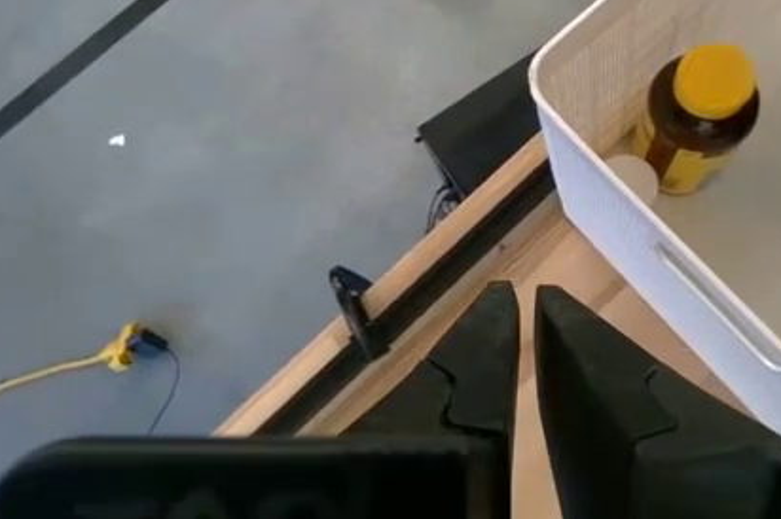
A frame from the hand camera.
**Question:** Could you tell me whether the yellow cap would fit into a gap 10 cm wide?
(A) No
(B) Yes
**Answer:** (B)

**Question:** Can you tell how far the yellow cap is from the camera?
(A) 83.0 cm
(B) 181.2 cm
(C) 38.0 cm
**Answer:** (C)

